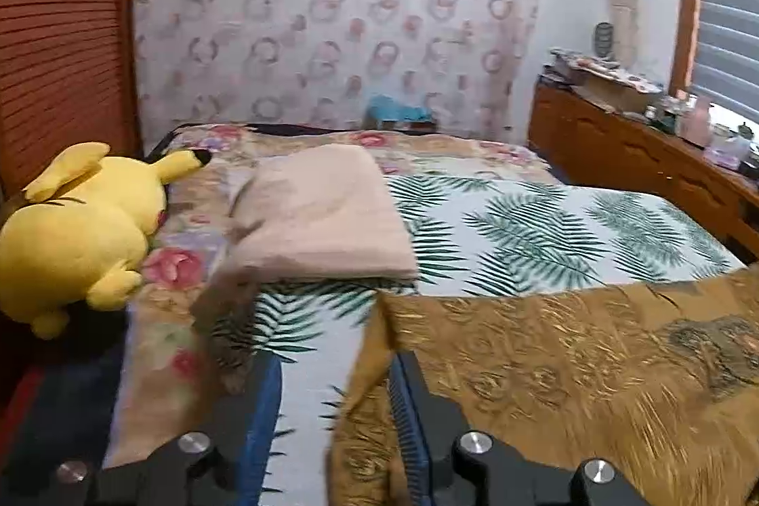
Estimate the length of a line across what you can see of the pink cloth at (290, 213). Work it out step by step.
Actual span: about 15.9 cm
Edge pixels: (231, 215), (396, 211)
Apparent span = sqrt((396 - 231)^2 + (215 - 211)^2) = 165 px
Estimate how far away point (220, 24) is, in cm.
180.0
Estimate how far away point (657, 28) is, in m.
1.490
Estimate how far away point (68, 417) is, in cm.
42.3
